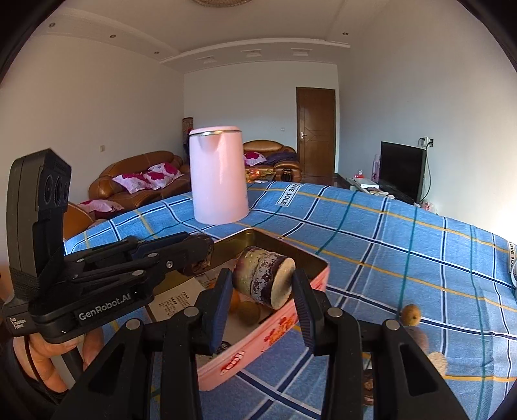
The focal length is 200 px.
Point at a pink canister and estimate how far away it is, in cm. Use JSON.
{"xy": [218, 178], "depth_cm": 40.8}
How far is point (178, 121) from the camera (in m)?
3.68
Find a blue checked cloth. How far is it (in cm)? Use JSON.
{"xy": [392, 254], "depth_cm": 29.7}
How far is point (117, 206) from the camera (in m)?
1.37
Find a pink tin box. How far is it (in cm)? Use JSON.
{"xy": [237, 356], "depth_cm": 13.7}
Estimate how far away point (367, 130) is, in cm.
236.1
